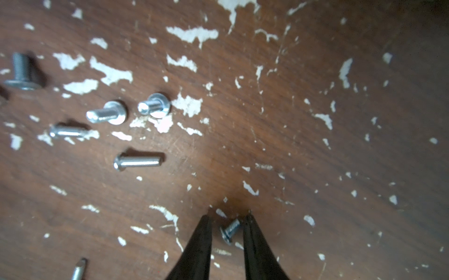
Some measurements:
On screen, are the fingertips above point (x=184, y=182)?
no
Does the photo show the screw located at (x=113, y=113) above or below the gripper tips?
above
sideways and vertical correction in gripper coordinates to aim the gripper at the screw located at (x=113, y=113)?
left 58 mm and up 62 mm
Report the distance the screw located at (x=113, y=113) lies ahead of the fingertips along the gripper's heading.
13 mm
